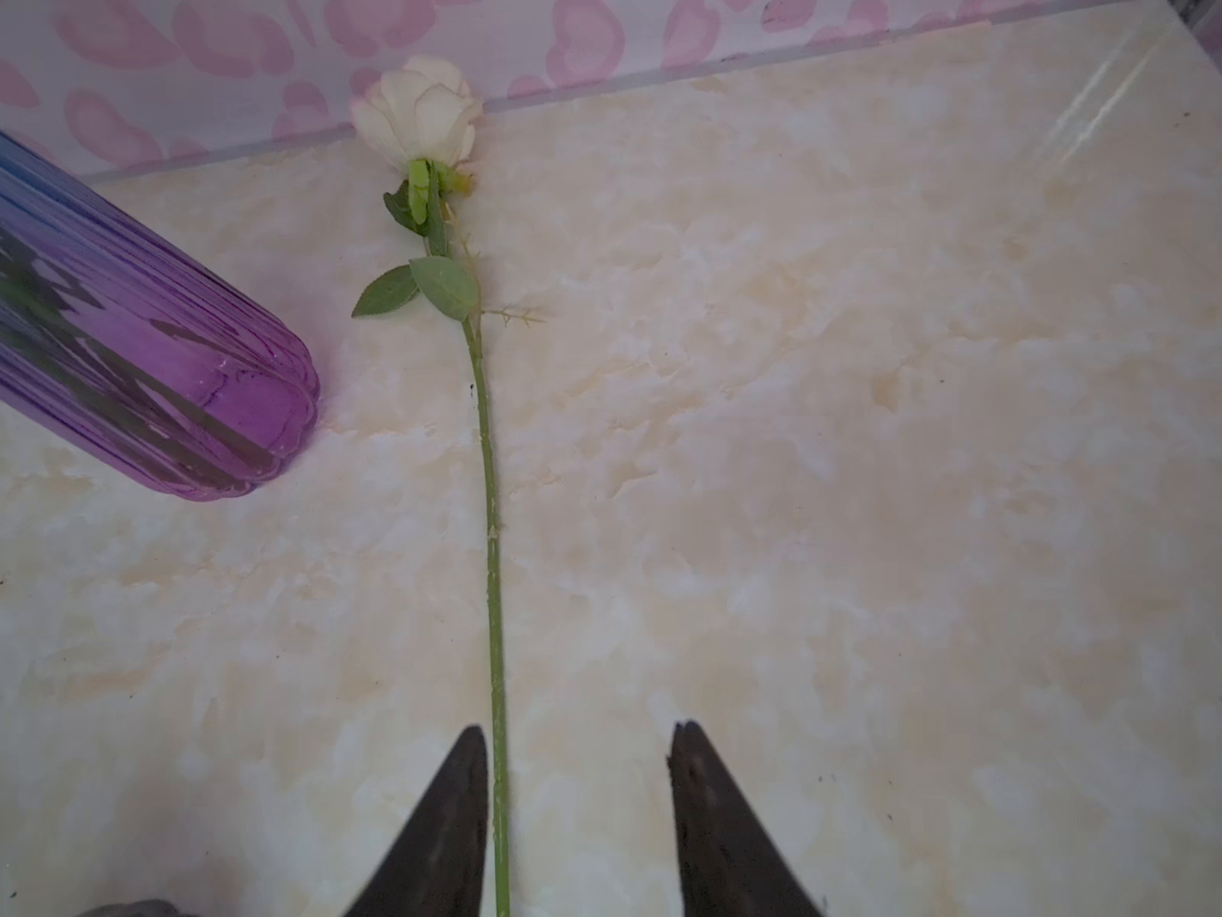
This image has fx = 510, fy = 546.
width of the cream-budded rose near <415, 116>?
(A) 0.114 meters
(B) 0.067 meters
=> (B) 0.067 meters
What is the distance between the camera and the cream-budded rose near <415, 116>?
(A) 0.310 meters
(B) 0.636 meters
=> (A) 0.310 meters
